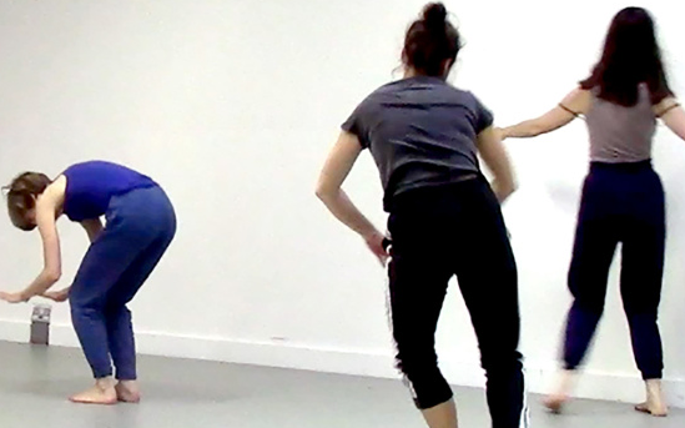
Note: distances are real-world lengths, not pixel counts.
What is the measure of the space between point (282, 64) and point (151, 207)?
1338mm

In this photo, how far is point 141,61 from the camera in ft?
17.9

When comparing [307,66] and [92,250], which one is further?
[307,66]

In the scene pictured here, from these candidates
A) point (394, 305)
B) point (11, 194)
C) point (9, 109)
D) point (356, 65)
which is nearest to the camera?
point (394, 305)

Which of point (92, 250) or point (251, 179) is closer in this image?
point (92, 250)

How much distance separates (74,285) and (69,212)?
248 millimetres

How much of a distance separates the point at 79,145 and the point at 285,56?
47.7 inches

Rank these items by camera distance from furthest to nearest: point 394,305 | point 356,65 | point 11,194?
point 356,65, point 11,194, point 394,305

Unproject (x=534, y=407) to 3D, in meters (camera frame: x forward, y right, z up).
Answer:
(4.14, 0.67, -0.67)

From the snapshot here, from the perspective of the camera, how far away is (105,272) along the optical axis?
3.92 metres

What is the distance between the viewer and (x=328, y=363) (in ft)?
16.2

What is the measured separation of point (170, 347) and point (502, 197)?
2898 mm

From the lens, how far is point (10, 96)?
19.2 feet

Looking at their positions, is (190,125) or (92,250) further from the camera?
(190,125)

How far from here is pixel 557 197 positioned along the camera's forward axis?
4.49 metres

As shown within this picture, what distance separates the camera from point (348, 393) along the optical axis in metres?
4.36

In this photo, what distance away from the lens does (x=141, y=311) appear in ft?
17.9

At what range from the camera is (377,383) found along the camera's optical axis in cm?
465

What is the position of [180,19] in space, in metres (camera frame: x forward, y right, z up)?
(5.36, -0.74, 0.89)

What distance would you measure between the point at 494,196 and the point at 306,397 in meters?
1.76

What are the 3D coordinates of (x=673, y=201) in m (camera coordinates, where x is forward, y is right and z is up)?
(4.27, 1.19, 0.05)

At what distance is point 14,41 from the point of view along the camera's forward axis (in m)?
5.83

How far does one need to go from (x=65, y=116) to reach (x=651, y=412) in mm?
3122
